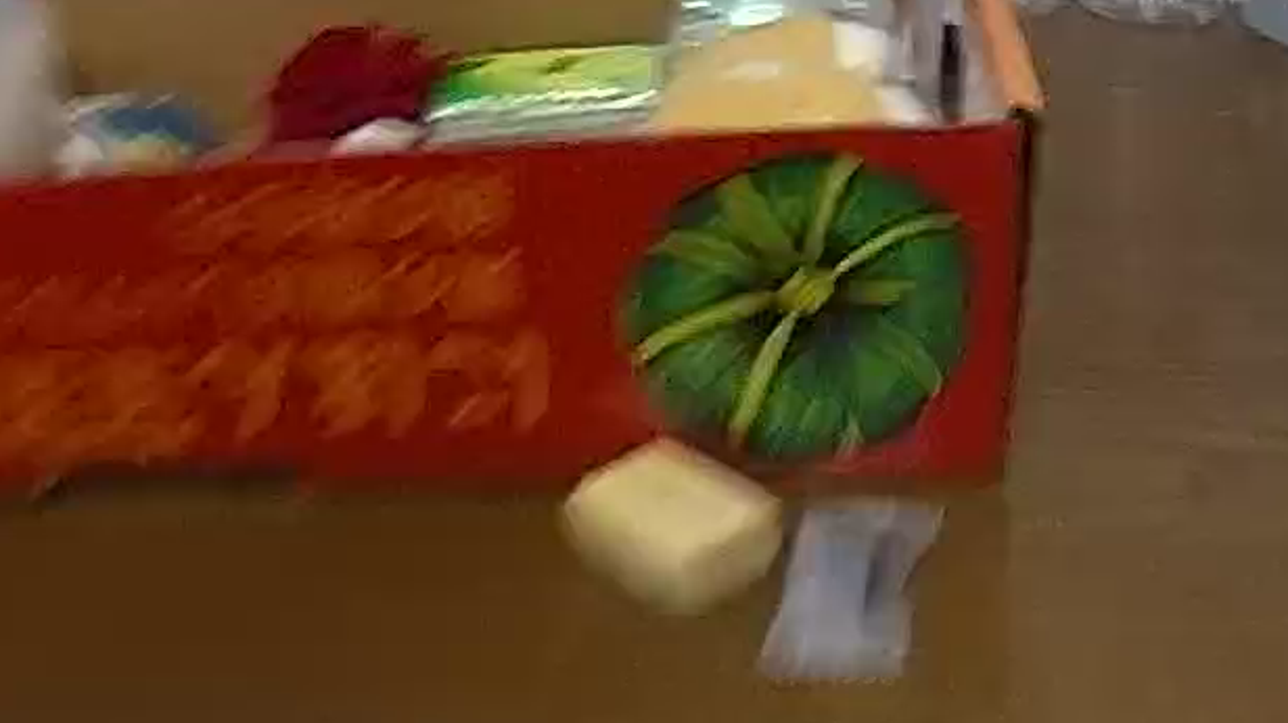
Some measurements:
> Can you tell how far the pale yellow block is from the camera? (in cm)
Close to 25.4 centimeters.
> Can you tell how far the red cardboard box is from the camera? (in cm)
Close to 26.1 centimeters.
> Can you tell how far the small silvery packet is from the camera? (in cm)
Close to 25.7 centimeters.
